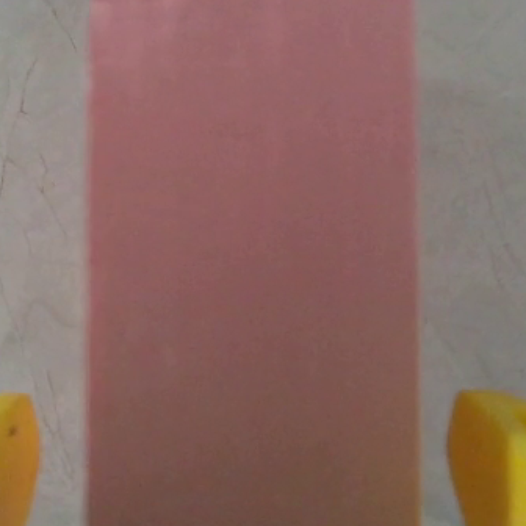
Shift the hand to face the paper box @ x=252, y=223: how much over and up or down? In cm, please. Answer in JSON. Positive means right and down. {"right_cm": 0.1, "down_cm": -3.8}
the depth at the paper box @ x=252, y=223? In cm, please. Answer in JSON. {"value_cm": 7.2}
